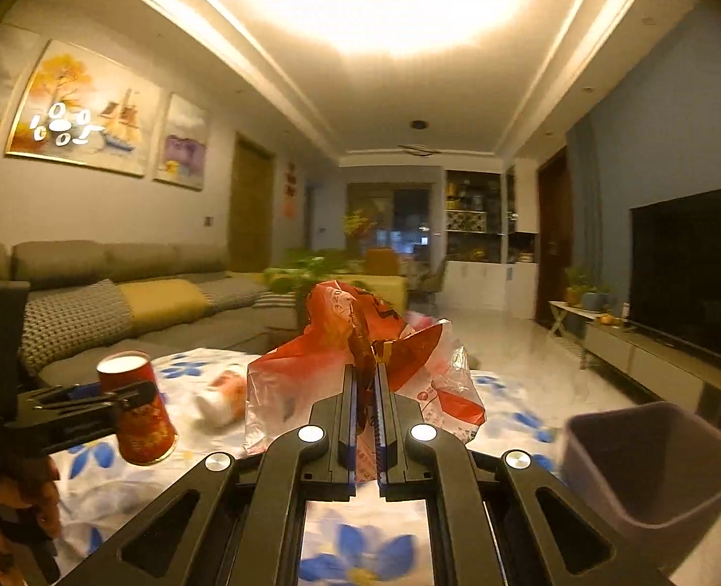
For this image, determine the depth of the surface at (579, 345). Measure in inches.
94.8 inches.
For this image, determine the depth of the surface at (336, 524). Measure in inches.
8.6 inches.
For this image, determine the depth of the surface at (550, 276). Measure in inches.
135.2 inches.
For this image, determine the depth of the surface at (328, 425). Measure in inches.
3.5 inches.
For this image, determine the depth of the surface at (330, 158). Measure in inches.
175.6 inches.
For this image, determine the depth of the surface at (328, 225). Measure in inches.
203.0 inches.
